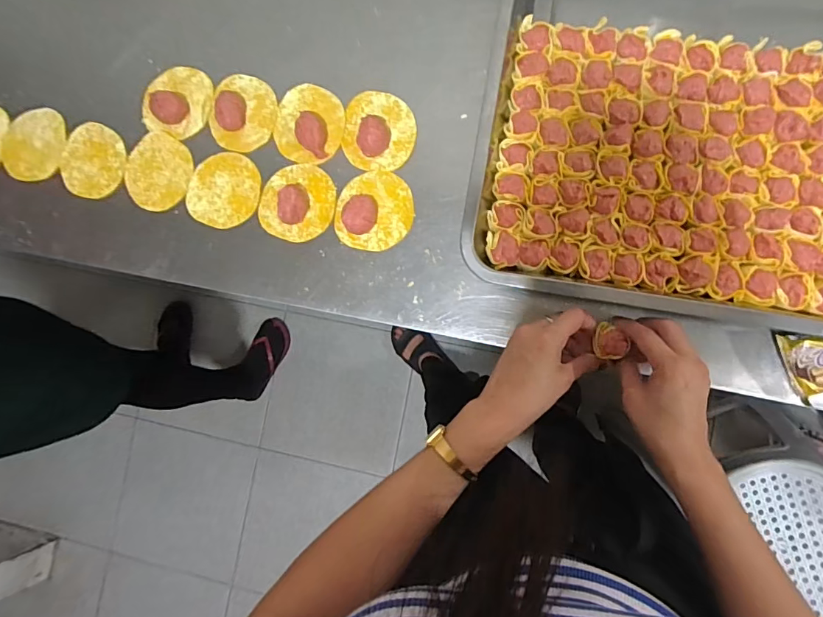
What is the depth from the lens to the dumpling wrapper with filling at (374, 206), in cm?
48.7
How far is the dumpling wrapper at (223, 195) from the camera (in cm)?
51.8
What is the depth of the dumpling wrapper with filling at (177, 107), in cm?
52.5
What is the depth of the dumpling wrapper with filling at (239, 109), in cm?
51.5
